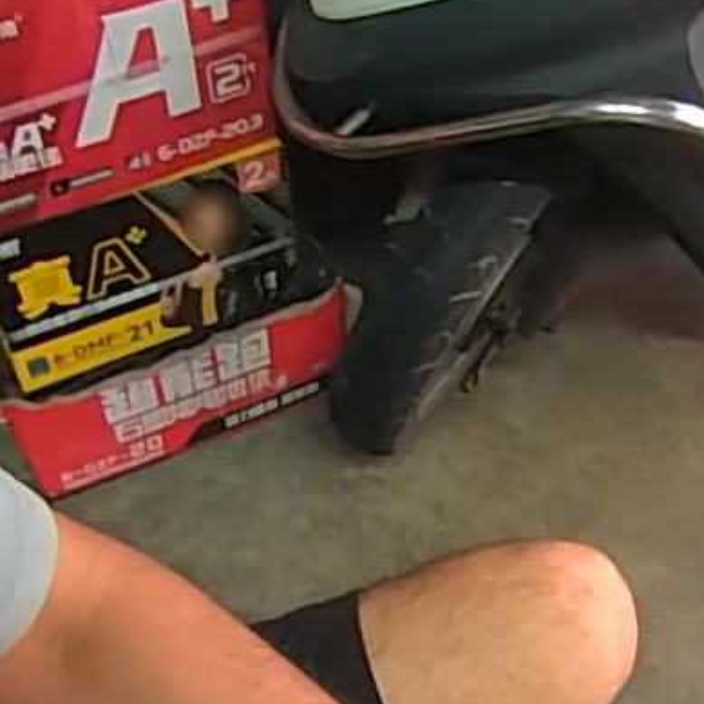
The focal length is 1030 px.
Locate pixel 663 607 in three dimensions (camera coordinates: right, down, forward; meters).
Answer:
(0.346, 0.284, 1.114)

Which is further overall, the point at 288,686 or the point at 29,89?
the point at 29,89

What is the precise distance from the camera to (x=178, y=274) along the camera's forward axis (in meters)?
1.12

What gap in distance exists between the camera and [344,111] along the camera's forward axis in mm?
924

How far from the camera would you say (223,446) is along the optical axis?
130.9cm

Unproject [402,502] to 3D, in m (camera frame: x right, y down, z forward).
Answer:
(0.061, 0.181, 1.232)

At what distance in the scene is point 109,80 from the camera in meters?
0.94

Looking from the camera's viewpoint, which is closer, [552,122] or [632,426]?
[552,122]

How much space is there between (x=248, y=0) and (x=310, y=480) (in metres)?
0.55

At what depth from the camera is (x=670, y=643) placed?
1.08 m

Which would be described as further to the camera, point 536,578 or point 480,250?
point 480,250

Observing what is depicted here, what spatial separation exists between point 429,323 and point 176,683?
0.59 meters

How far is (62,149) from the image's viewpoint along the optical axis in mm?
959

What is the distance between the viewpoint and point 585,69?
2.669ft

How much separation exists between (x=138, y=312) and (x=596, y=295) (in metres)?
0.66

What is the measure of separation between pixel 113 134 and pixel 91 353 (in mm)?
259

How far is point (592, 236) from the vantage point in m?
1.05

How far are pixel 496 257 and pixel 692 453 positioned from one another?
486 millimetres

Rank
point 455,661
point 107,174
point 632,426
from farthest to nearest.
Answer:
point 632,426 > point 107,174 > point 455,661

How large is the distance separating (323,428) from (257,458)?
9.0 cm

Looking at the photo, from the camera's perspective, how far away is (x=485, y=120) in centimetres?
82.5

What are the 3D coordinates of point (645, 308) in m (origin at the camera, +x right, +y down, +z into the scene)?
(0.412, -0.061, 1.438)

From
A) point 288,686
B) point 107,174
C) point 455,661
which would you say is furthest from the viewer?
point 107,174
